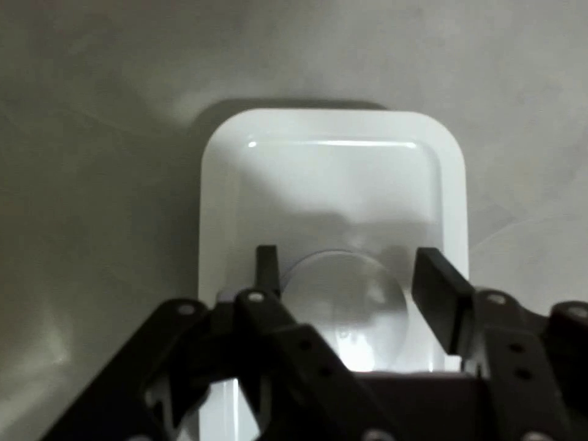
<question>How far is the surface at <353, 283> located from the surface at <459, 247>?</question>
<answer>~5.1 cm</answer>
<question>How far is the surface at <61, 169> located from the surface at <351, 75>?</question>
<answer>~13.8 cm</answer>
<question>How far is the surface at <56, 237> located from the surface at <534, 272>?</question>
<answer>~22.5 cm</answer>
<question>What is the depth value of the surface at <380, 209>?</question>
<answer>~19.3 cm</answer>
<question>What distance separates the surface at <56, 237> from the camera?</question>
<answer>~19.3 cm</answer>
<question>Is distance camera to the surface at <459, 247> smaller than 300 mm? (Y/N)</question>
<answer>Y</answer>
